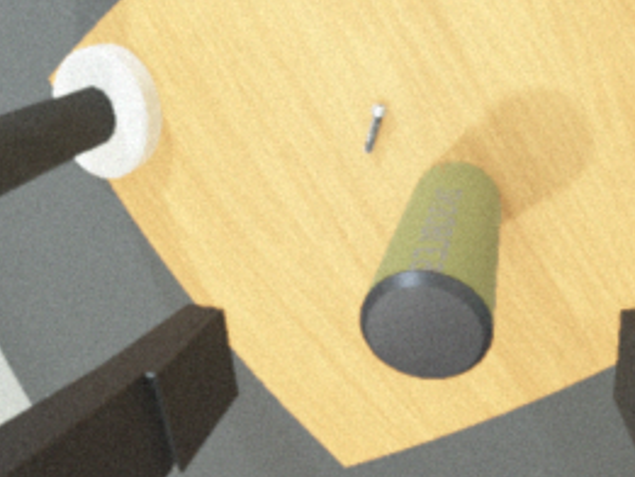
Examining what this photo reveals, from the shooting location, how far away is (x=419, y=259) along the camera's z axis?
0.212 metres

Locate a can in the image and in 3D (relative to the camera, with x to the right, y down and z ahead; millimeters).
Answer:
(439, 278), at (44, 15, 201)

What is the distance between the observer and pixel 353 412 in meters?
0.430

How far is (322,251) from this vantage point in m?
0.370

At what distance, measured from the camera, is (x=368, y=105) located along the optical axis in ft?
1.035

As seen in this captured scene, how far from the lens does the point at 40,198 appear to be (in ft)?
1.472

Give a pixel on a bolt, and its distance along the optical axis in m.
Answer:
(378, 115), 0.307 m

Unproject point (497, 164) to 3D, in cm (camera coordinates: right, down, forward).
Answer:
(10.2, -4.2, 30.5)

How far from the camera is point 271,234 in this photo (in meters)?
0.378

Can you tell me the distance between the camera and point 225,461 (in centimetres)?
51.9

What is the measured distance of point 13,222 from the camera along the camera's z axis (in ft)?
1.566
